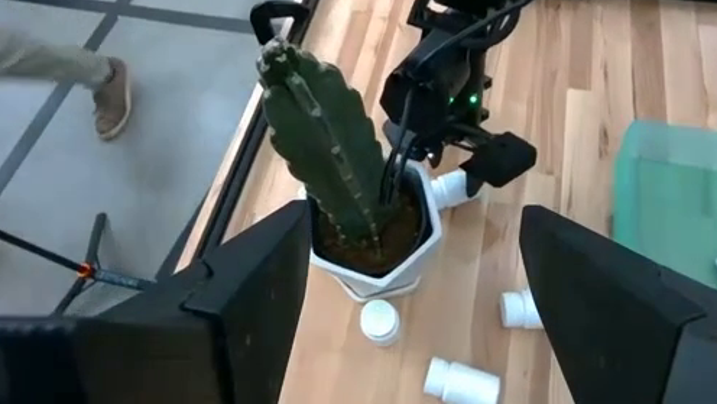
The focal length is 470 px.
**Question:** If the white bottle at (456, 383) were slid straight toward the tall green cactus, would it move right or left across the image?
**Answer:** left

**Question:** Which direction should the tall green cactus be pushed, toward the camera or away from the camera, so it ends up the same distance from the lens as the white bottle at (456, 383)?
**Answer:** away from the camera

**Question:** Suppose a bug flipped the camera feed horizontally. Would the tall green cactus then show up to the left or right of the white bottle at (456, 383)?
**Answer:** right

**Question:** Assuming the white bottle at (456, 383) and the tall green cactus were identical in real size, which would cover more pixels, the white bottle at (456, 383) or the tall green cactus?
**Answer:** the tall green cactus

